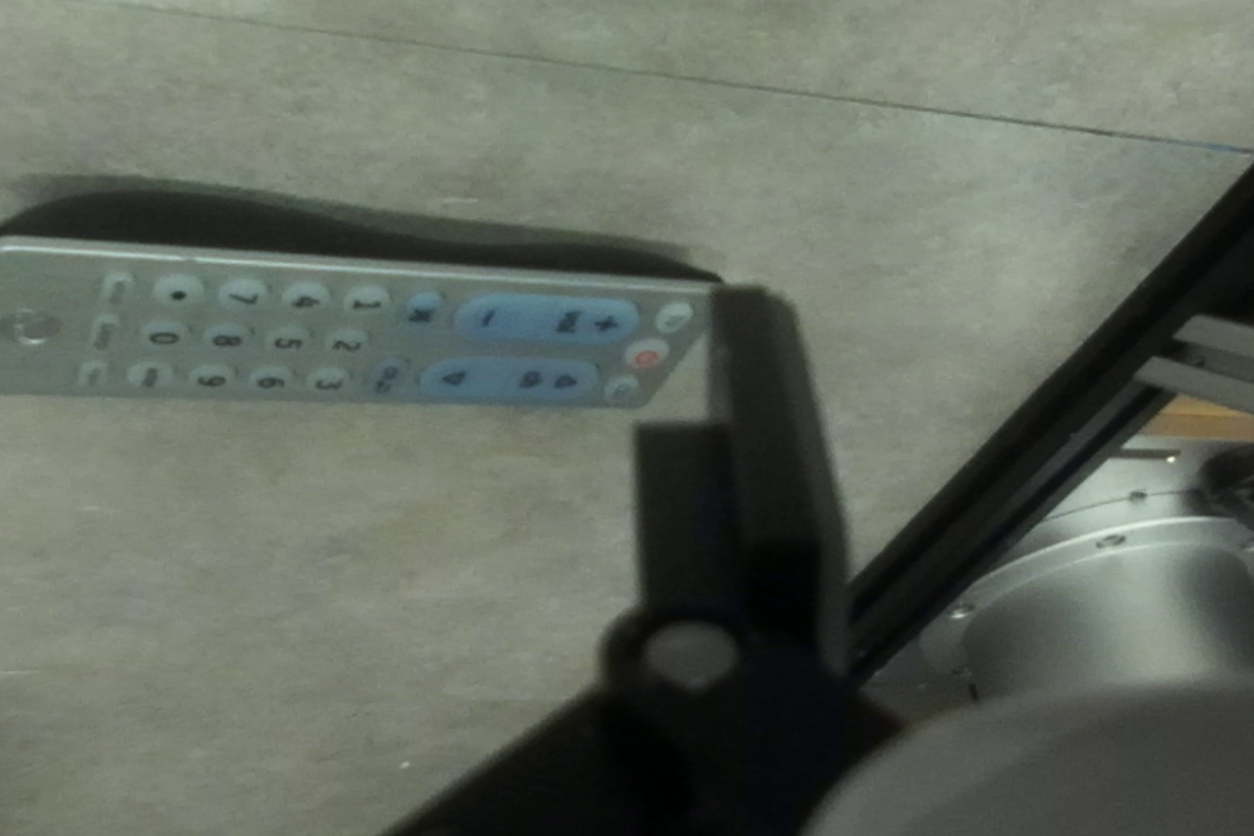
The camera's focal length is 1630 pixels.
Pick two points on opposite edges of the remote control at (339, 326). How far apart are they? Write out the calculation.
Actual size ≈ 3.9 cm
Endpoints: (337, 402), (343, 217)
Apparent size = √((343 - 337)² + (402 - 217)²) = 185 px
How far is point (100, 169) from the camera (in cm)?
31.2
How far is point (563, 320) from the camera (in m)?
0.344
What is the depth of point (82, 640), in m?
0.477
